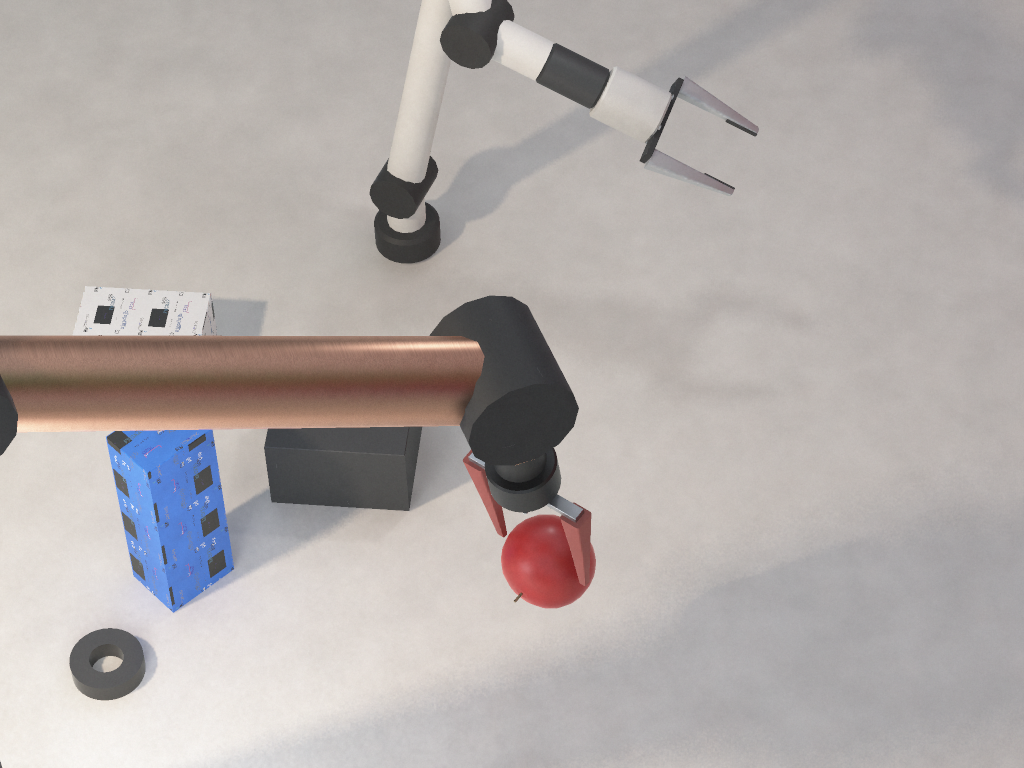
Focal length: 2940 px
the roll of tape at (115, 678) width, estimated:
0.2 ft
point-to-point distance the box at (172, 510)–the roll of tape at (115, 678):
0.5 ft
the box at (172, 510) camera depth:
8.8 ft
